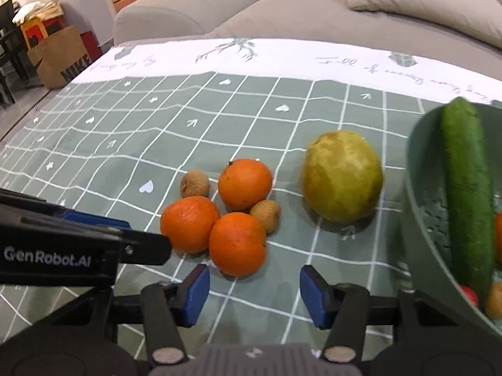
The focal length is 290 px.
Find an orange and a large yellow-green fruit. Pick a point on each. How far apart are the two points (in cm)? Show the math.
Orange: at (238, 237), depth ≈ 18.6 cm
Large yellow-green fruit: at (342, 172), depth ≈ 18.7 cm
Gap across the image ≈ 8.0 cm
Depth gap = 18.7 - 18.6 = 0.1 cm
Total distance = √(gap across the image² + depth gap²) = √(8.0² + 0.1²) = 8.0 cm
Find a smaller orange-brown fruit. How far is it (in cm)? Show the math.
Position in the image: (244, 182)
Edges: (221, 197), (267, 168)
Span in pixels = √((267 - 221)² + (197 - 168)²) = 54 px
True span ≈ 4.2 cm
Depth = focal length · true span / span in pixels = 290 · 4.2 / 54 = 22.6 cm
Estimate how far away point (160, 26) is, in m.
0.608
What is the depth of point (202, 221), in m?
0.199
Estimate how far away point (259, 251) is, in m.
0.190
